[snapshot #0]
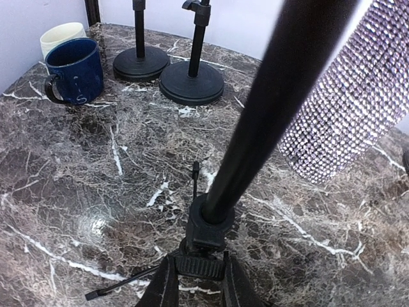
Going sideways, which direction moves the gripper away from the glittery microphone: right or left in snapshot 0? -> left
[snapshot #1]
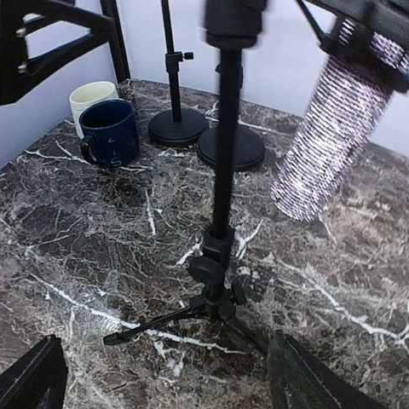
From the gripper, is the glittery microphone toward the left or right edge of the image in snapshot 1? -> right
